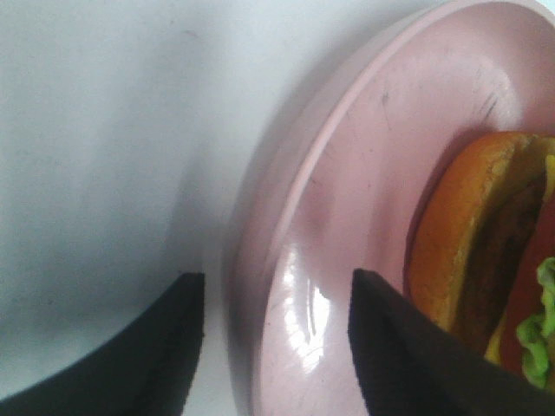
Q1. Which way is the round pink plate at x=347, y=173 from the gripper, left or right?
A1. Right for the round pink plate at x=347, y=173.

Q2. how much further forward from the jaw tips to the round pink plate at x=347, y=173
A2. Approx. 44 millimetres.

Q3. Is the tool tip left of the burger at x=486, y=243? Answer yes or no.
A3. Yes.

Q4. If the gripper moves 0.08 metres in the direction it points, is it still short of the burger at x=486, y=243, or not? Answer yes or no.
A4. No.

